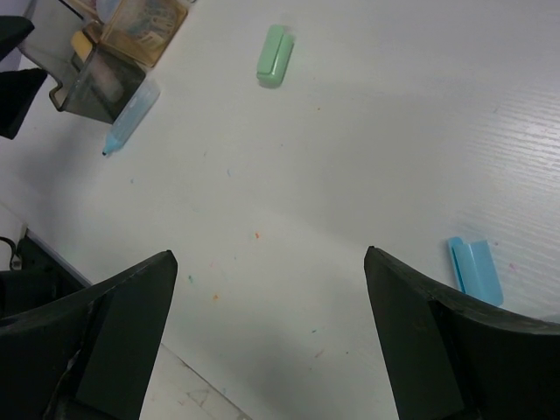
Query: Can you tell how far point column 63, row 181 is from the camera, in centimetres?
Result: The camera is 44.4cm from point column 63, row 181.
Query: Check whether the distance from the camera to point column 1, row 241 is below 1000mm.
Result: Yep.
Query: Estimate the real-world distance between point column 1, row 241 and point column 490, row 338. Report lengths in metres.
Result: Roughly 0.624m in a straight line.
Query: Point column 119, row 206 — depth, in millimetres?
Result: 386mm from the camera.
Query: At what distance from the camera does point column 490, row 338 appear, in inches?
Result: Around 2.4in.
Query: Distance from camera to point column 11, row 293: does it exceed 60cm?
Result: Nope.
